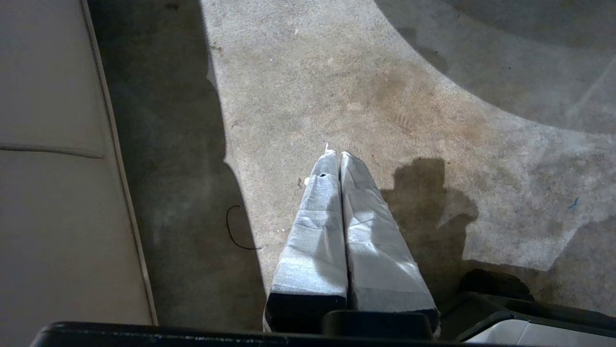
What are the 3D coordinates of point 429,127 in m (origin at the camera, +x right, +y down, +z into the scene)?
(0.230, -0.098, 0.590)

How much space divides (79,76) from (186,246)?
1.072ft

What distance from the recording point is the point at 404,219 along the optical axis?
59.1 cm

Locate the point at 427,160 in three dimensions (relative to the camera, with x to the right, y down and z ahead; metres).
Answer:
(0.225, -0.036, 0.591)

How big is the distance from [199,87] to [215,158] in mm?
135

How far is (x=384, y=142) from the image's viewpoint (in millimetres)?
588

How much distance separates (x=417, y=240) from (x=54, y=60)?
0.601 meters

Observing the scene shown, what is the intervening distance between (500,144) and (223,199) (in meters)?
0.537

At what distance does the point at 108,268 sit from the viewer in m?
0.349

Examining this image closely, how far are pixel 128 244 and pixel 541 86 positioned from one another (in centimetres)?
75.3

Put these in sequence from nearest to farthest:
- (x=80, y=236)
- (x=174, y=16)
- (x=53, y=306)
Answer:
(x=53, y=306)
(x=80, y=236)
(x=174, y=16)

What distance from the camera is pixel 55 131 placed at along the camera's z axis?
0.315 metres

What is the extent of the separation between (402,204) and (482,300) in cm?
23.4

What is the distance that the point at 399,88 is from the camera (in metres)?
0.588

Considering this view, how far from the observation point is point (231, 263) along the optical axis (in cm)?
58.4

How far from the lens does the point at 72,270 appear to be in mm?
295

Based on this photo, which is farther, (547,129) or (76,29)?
(547,129)

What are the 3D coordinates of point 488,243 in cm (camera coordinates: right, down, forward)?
(34.5, 12.2, 59.5)

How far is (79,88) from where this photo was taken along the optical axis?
1.210 feet

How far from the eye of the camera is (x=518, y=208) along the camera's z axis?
1.953 ft

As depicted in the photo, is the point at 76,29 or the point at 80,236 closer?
the point at 80,236

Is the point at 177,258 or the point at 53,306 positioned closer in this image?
the point at 53,306

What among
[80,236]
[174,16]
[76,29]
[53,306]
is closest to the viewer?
[53,306]
